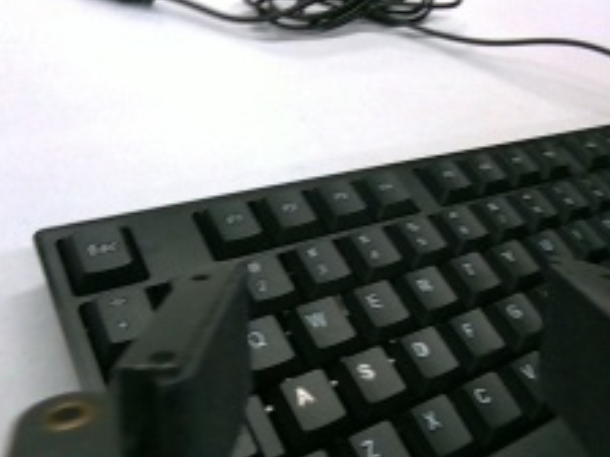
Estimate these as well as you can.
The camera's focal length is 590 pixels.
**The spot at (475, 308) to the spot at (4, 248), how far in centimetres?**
14.3 cm.

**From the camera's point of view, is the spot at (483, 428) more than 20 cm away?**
No.

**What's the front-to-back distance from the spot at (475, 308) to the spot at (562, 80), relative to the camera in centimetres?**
16.3 cm.

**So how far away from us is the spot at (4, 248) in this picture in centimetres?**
18.1 cm.

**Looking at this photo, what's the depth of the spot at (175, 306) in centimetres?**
8.9 cm.

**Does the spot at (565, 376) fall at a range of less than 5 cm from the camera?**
No.

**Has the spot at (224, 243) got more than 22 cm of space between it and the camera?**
No.

